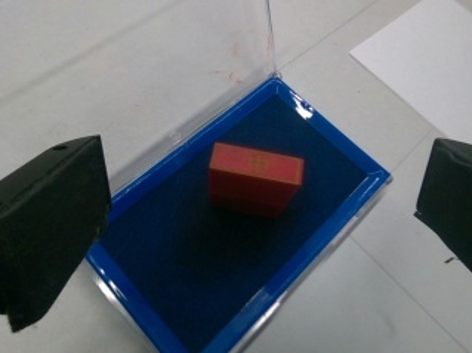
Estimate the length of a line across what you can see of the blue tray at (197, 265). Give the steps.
True size ≈ 13.1 cm
Edge pixels: (133, 318), (320, 116)
Size in the image = √((320 - 133)² + (318 - 116)²) = 275 px
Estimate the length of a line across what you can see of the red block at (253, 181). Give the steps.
True size ≈ 3.2 cm
Edge pixels: (209, 173), (298, 190)
Size in the image = √((298 - 209)² + (190 - 173)²) = 91 px
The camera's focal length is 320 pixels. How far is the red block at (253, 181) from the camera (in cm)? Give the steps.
Depth = focal length × true size / size in the image = 320 × 3.2 / 91 = 11.3 cm
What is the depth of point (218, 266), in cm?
13.9
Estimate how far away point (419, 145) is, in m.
0.19
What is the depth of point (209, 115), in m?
0.18
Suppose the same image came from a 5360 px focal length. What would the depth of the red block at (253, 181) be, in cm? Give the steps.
Depth = focal length × true size / size in the image = 5360 × 3.2 / 91 = 188.5 cm
